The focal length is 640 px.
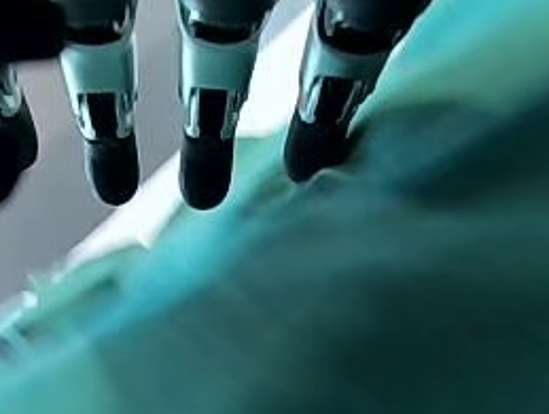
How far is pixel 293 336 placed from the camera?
122 mm

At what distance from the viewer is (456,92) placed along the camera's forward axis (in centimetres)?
16.6

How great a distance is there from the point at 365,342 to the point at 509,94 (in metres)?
0.069

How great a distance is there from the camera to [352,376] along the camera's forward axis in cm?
10.8

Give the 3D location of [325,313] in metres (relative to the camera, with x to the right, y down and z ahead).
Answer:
(0.010, 0.020, 0.123)

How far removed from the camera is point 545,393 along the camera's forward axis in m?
0.092

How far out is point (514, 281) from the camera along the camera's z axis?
0.111m

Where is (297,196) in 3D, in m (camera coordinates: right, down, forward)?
(0.005, -0.002, 0.167)

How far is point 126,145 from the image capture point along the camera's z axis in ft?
0.548

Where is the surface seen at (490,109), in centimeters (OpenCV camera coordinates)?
(4.5, -1.9, 15.2)

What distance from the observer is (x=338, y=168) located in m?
0.168

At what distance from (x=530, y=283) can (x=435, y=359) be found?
19mm

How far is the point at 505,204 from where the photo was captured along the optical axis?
126mm

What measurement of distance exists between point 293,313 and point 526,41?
85 mm

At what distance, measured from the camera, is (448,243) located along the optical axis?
0.125 metres

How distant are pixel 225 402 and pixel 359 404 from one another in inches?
1.02

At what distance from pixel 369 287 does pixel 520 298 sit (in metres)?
0.027
